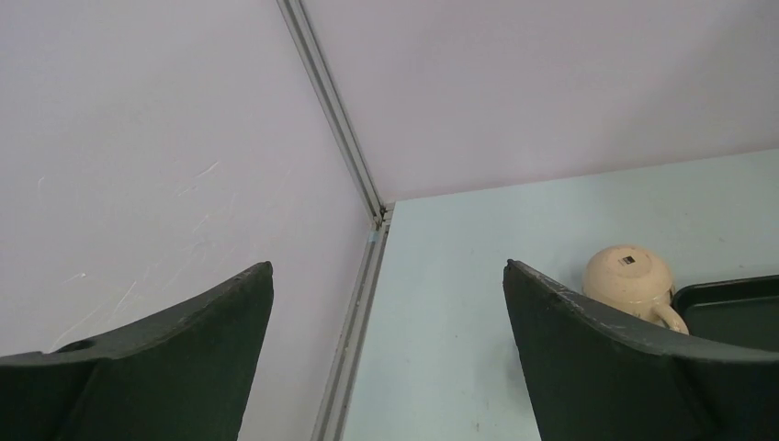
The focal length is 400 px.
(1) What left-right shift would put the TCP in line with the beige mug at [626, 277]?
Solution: right by 277 mm
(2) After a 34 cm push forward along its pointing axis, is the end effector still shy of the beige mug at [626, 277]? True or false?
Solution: false
